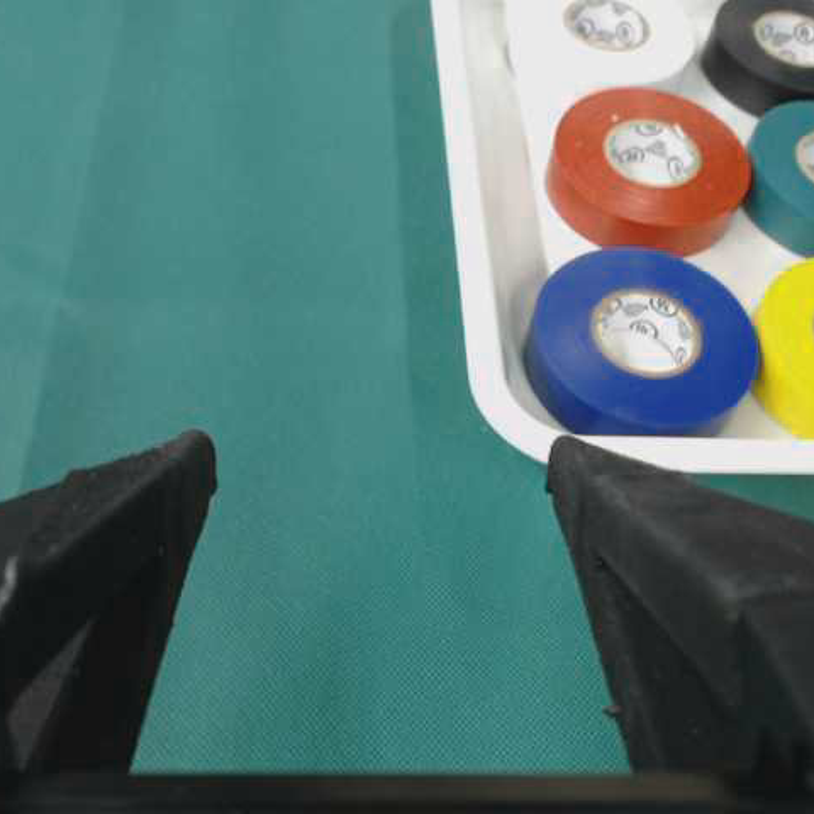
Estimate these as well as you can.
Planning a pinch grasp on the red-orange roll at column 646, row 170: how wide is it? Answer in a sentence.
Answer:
The estimated width of the red-orange roll at column 646, row 170 is 7.4cm.
